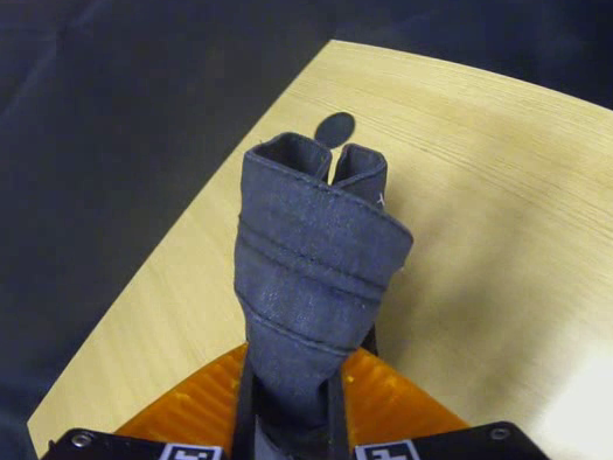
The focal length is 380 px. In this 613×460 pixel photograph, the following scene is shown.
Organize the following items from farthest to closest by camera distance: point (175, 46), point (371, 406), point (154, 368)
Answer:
point (154, 368)
point (175, 46)
point (371, 406)

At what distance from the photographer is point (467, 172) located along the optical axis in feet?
0.990

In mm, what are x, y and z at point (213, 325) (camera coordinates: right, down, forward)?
(-101, 122, 394)

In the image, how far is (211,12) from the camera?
343 millimetres

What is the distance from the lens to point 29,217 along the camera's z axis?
1.191 ft

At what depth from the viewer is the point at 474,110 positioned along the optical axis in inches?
12.61

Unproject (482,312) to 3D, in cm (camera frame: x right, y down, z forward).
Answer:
(12.8, 7.1, 24.6)

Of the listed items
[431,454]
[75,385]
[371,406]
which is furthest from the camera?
[75,385]

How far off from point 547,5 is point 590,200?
1.623 ft

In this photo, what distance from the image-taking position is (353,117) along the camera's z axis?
1.351 ft

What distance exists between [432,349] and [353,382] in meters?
0.169

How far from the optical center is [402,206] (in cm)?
32.7

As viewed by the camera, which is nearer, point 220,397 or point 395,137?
point 220,397

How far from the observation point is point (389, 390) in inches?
4.18

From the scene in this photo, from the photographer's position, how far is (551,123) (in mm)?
266

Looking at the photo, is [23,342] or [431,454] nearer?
[431,454]

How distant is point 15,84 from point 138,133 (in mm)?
163

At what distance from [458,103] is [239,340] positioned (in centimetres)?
35.1

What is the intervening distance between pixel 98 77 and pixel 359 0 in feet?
1.263

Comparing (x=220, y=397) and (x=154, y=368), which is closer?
(x=220, y=397)

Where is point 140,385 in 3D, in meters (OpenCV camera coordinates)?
(-0.211, 0.240, 0.419)

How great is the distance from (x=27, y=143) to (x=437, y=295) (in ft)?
1.414

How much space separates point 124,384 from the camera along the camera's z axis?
440 millimetres
